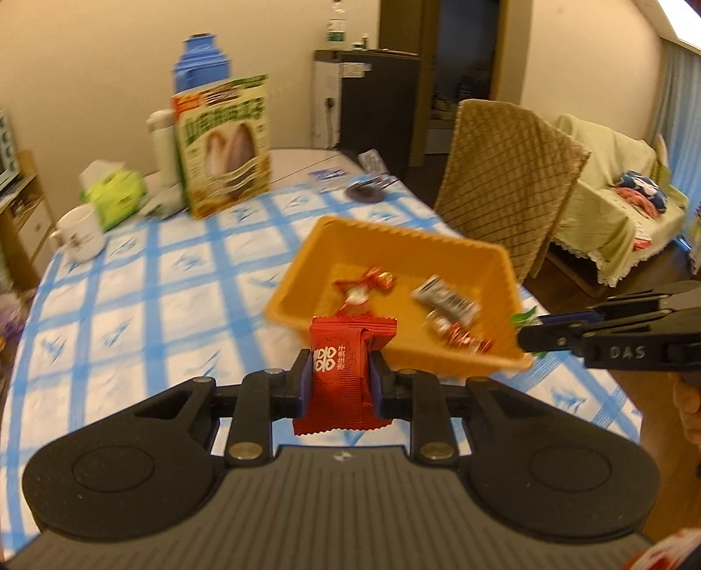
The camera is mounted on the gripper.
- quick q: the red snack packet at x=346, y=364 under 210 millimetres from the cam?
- Yep.
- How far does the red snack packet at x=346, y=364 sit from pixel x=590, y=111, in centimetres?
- 261.9 centimetres.
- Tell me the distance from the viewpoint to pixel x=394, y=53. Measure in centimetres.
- 90.0 centimetres.
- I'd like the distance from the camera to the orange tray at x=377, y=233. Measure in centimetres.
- 45.0 centimetres.
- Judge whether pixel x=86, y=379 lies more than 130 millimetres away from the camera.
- Yep.
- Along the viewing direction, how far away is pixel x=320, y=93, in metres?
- 1.085 metres.
